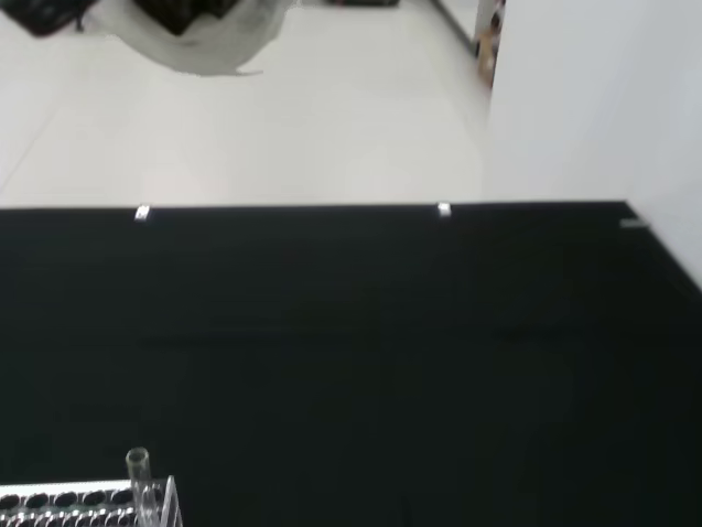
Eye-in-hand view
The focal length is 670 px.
Looking at the rack @ [87, 506] and the spot at [173, 297], the one further back is the spot at [173, 297].
The direct distance between the rack @ [87, 506] and the spot at [173, 297] works out to 13.7 inches.
Measured from the camera, the spot at [573, 232] is 42.9 inches away.
Weighing the spot at [527, 273] against the spot at [8, 176] for camera distance, the nearer is the spot at [527, 273].
Taking depth into account, the spot at [682, 316] and the spot at [423, 193] are 56.6 inches apart.
Measured from the camera, the spot at [682, 316] is 36.3 inches away.
Weighing the spot at [641, 153] against the spot at [423, 193] for camera distance, the nearer is the spot at [641, 153].
